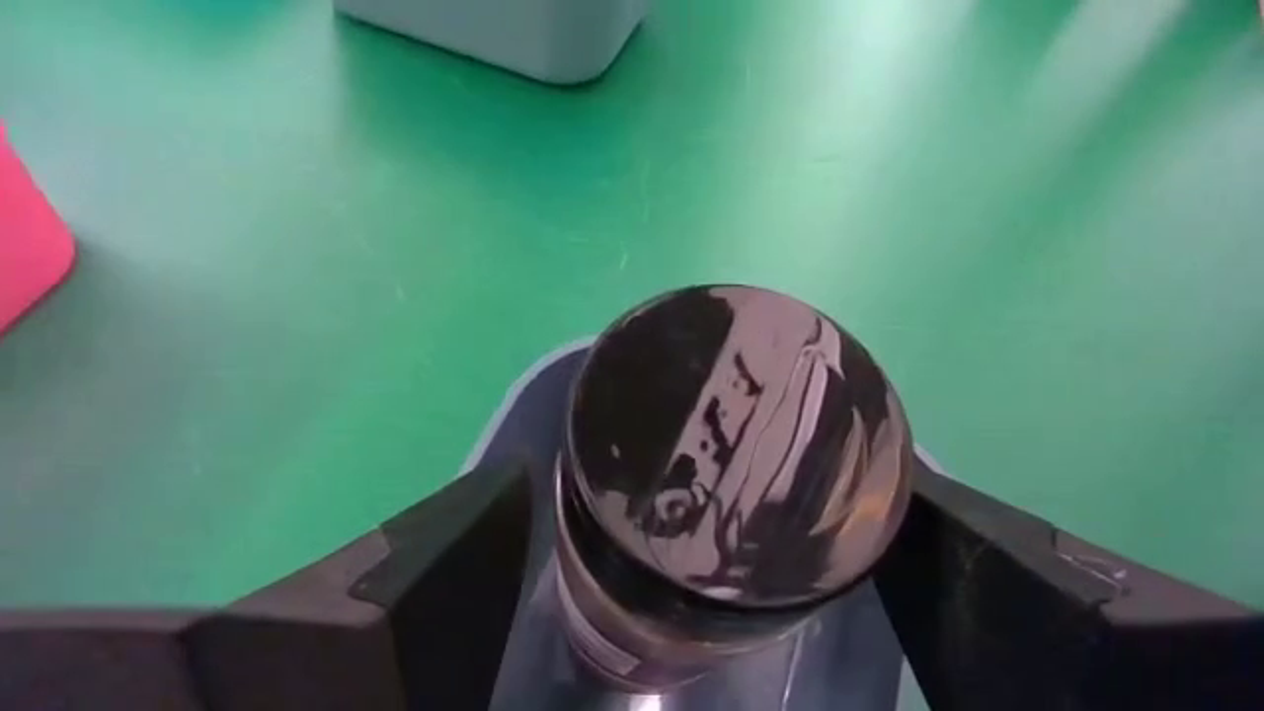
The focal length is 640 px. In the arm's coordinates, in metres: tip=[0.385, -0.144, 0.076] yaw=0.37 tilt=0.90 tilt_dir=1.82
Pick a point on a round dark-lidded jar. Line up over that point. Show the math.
Round dark-lidded jar: pixel (735, 465)
Going straight down, the gripper lands at: (697, 472)
Offset right in the picture ≈ -0.004 m
Offset up in the picture ≈ -0.012 m
Picture right, in the arm's axes = (cos(yaw), sin(yaw)) = (cos(0.37), sin(0.37)) = (0.932, 0.362)
Picture up, in the arm's axes = (-sin(yaw), cos(yaw)) = (-0.362, 0.932)
Move = offset right × picture right + offset up × picture up = -0.004 × (0.932, 0.362) + (-0.012) × (-0.362, 0.932) = (0.001, -0.013) m
Target = tip + move = (0.385, -0.144) + (0.001, -0.013) = (0.386, -0.157) m
Distance to move = √(0.001² + (-0.013)²) = 0.013 m
Lined up before moving (within 0.02 m)? 0.013 < 0.02, so yes
